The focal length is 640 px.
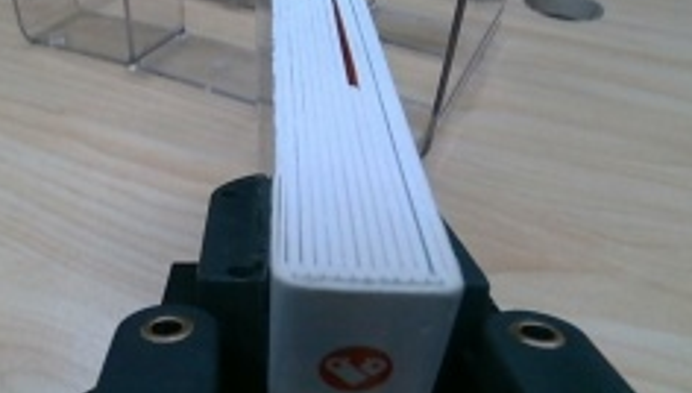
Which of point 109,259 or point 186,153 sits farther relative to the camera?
point 186,153

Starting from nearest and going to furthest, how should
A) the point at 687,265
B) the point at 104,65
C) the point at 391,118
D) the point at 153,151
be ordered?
the point at 391,118 → the point at 687,265 → the point at 153,151 → the point at 104,65

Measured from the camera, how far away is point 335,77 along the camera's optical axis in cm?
9.5

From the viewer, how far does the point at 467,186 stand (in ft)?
0.922

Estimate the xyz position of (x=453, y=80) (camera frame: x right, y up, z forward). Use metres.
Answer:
(0.044, 0.049, 0.279)

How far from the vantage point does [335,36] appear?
0.108 m

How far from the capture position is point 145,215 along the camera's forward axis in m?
0.248

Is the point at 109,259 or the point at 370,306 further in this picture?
the point at 109,259

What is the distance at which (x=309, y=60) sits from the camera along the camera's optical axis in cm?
9.8

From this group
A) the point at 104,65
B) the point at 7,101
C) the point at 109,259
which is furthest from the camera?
the point at 104,65

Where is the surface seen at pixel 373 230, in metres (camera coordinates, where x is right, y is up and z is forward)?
(0.003, -0.004, 0.070)

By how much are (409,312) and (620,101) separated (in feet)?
1.038

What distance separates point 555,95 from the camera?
0.346m

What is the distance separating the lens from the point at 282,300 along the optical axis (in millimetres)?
64

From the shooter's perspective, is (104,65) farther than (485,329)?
Yes

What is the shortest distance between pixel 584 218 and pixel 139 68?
22.9 centimetres

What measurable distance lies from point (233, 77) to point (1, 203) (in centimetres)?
13.5

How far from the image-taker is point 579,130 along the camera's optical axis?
1.060 feet

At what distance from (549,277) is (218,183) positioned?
136 mm

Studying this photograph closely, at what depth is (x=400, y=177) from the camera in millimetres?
78

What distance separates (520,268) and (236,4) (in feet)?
0.839

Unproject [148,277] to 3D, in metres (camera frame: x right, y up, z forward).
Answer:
(-0.072, -0.029, 0.224)

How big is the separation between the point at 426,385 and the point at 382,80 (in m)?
0.045
